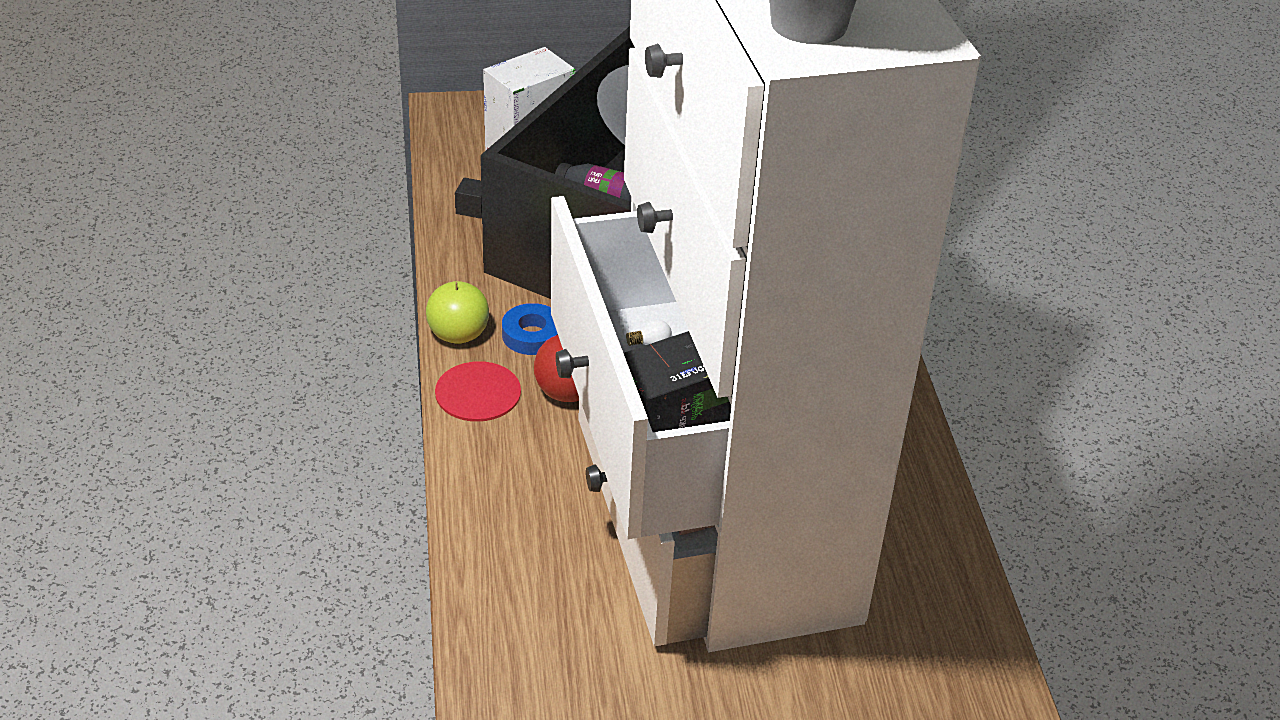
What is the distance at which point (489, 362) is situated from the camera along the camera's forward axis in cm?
188.5

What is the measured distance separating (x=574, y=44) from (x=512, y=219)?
0.50 metres

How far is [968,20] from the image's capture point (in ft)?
14.27

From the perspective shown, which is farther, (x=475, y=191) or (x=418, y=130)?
(x=418, y=130)

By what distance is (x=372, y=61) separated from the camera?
13.383 feet

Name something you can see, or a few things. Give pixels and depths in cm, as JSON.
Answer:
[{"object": "coaster", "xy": [478, 391], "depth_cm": 184.8}]

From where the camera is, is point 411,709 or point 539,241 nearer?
point 539,241

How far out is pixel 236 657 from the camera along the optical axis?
2703 millimetres

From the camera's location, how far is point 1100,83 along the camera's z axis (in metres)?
4.14

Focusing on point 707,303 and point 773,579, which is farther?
point 773,579

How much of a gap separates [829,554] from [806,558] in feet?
0.07

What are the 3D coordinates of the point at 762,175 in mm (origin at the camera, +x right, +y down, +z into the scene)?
(90, -136, 1230)

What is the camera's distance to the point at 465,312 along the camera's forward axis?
1.87 metres

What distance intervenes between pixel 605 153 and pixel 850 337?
2.865 feet

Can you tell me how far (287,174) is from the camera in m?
3.71

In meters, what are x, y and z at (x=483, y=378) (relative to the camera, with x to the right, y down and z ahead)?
(-0.174, 0.021, 1.865)

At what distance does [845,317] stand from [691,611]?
1.203 ft

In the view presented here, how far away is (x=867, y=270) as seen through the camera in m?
1.32
